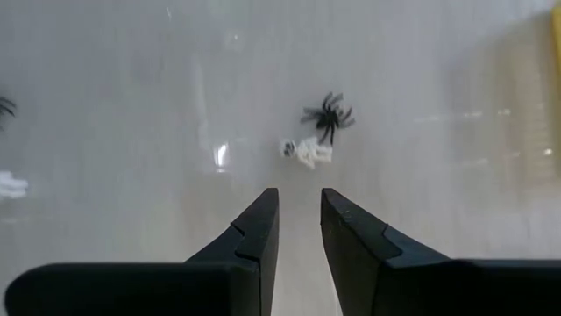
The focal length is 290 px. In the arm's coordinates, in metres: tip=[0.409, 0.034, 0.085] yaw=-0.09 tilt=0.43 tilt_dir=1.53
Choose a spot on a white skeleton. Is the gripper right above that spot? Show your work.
White skeleton: pixel (310, 152)
Going straight down, the gripper lands at: (297, 192)
Offset right in the image ≈ 0.009 m
Offset up in the image ≈ 0.027 m
Image right, in the arm's axes = (cos(yaw), sin(yaw)) = (cos(-0.09), sin(-0.09)) = (0.996, -0.090)
Image up, in the arm's axes = (-sin(yaw), cos(yaw)) = (0.090, 0.996)
Move = offset right · image right + offset up · image up = 0.009 · (0.996, -0.090) + 0.027 · (0.090, 0.996) = (0.011, 0.026) m
Goal = tip + move = (0.409, 0.034) + (0.011, 0.026) = (0.420, 0.060) m
Distance to move = √(0.011² + 0.026²) = 0.028 m
Lined up (within 0.02 m)? 0.028 ≥ 0.02, so no
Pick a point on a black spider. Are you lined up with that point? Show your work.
Black spider: pixel (331, 118)
Going straight down, the gripper lands at: (297, 192)
Offset right in the image ≈ 0.023 m
Offset up in the image ≈ 0.051 m
Image right, in the arm's axes = (cos(yaw), sin(yaw)) = (cos(-0.09), sin(-0.09)) = (0.996, -0.090)
Image up, in the arm's axes = (-sin(yaw), cos(yaw)) = (0.090, 0.996)
Move = offset right · image right + offset up · image up = 0.023 · (0.996, -0.090) + 0.051 · (0.090, 0.996) = (0.027, 0.049) m
Goal = tip + move = (0.409, 0.034) + (0.027, 0.049) = (0.436, 0.083) m
Distance to move = √(0.027² + 0.049²) = 0.056 m
Lined up (within 0.02 m)? 0.056 ≥ 0.02, so no
